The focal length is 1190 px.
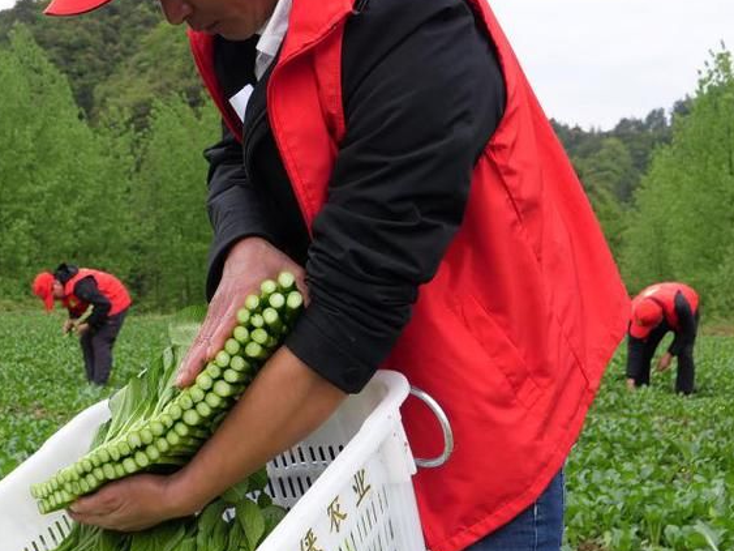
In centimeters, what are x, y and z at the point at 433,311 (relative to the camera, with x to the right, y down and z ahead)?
(10, 6, 191)

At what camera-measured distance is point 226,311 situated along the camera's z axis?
6.25ft

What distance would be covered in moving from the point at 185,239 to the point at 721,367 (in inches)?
1359

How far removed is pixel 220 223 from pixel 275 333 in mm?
541

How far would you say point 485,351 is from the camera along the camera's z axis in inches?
76.5

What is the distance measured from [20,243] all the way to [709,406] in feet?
119

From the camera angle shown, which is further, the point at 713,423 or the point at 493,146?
the point at 713,423

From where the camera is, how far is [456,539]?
2.02 meters

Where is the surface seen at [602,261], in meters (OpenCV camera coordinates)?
(0.42, -0.02, 2.17)

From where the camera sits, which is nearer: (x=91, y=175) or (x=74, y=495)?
(x=74, y=495)

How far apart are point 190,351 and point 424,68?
582 millimetres

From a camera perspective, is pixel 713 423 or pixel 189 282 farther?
pixel 189 282

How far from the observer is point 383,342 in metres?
1.75

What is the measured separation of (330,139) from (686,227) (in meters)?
48.3

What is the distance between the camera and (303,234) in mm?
2228

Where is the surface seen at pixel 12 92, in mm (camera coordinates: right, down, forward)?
(-14861, -7687, 49127)

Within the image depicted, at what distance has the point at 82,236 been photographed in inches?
1906

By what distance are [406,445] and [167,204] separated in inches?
1999

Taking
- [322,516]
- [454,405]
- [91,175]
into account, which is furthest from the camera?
[91,175]

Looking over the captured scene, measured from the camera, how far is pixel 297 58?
1.78 metres

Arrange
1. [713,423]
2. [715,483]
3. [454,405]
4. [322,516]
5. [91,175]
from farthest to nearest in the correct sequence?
1. [91,175]
2. [713,423]
3. [715,483]
4. [454,405]
5. [322,516]

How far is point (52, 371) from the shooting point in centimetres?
1798

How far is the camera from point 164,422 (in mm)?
1755
